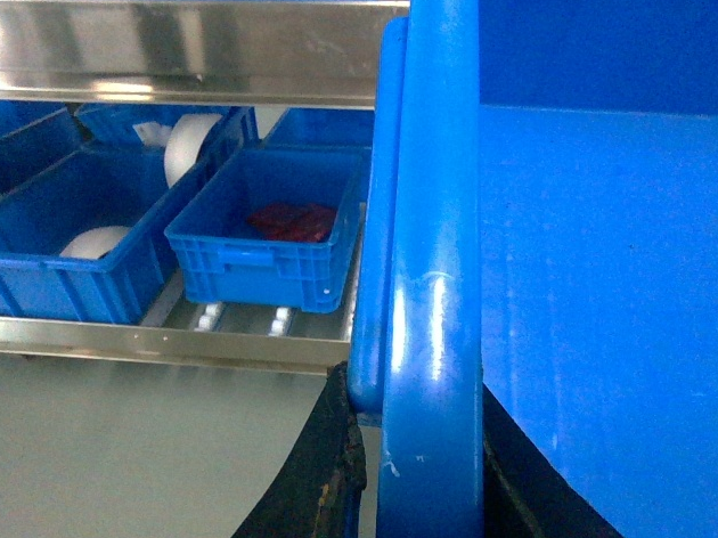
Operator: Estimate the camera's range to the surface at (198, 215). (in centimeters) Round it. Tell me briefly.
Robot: The surface at (198, 215) has a depth from the camera of 92 cm.
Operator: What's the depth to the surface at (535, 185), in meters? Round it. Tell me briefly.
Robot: Looking through the camera, the surface at (535, 185) is about 0.26 m away.
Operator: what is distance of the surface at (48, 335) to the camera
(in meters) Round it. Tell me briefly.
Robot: In this image, the depth of the surface at (48, 335) is roughly 0.88 m.
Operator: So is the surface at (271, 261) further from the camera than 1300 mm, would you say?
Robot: No.
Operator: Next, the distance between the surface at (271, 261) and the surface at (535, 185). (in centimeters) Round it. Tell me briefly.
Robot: The surface at (535, 185) lies at a distance from the surface at (271, 261) of about 60 cm.
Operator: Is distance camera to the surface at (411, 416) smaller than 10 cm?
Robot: Yes.
